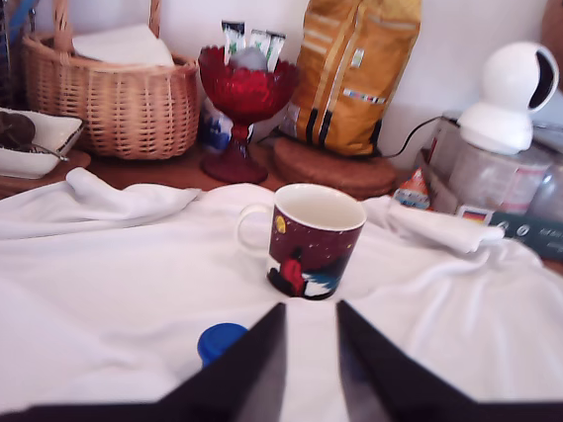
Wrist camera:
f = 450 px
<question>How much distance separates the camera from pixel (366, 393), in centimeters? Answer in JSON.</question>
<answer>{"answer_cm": 9.1}</answer>
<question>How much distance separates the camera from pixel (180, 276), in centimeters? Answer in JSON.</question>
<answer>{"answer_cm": 38.7}</answer>
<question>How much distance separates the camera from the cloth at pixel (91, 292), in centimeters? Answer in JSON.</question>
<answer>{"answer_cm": 35.1}</answer>
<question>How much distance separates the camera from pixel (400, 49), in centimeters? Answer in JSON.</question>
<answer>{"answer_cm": 57.4}</answer>
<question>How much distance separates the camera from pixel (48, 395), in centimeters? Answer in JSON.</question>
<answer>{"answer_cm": 26.6}</answer>
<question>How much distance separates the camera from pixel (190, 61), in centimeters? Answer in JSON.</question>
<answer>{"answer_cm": 59.7}</answer>
